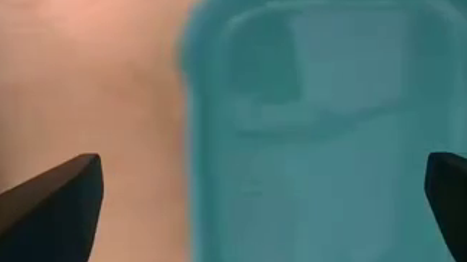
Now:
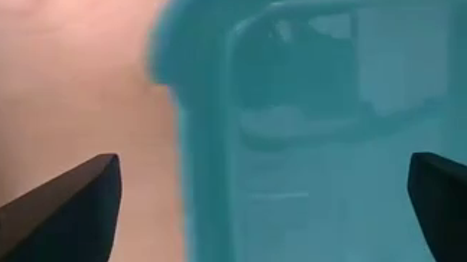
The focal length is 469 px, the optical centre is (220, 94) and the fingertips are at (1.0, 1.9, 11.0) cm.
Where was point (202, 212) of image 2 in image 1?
[204, 197]
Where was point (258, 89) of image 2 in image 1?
[247, 85]
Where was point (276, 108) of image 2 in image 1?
[261, 103]
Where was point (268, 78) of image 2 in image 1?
[253, 75]
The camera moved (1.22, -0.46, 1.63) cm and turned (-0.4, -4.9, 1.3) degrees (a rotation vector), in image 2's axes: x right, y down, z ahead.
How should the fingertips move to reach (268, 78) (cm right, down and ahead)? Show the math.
In image 1: (253, 75)
Lens distortion: small
Corrected for the turn = (253, 75) rotated by (0.4, 4.9, -1.3) degrees = (293, 70)
Disparity in x = 293 - 268 = 25 px
Pixels from centre = 293 - 220 = 73 px
Depth = (focal length · move right - pixels from centre · move ahead) / disparity = (469 · 1.22 - 73 · 1.63) / 25 = (572.18 - 118.99) / 25 = 453.19 / 25 = 18.1 cm
Right of the camera = (x - centre x) · depth / focal length = (268 - 220) · 18.1 / 469 = 1.9 cm
Down from the camera = (y - centre y) · depth / focal length = (78 - 94) · 18.1 / 469 = -0.6 cm
From the fingertips = (right, down, depth) - fingertips = (1.9, -0.6, 18.1) - (1.0, 1.9, 11.0) = (0.9, -2.5, 7.1) cm
Would closing now pinch that exact spot? no
